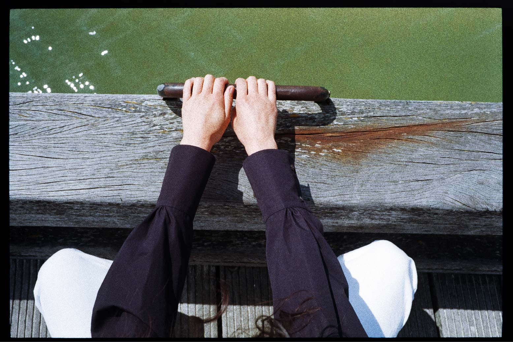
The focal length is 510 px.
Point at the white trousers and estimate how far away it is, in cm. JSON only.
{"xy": [359, 268], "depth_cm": 85.4}
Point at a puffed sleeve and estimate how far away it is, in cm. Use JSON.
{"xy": [155, 256], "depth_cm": 69.8}
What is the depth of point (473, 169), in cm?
80.9
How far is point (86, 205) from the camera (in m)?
0.794
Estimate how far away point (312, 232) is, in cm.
73.0
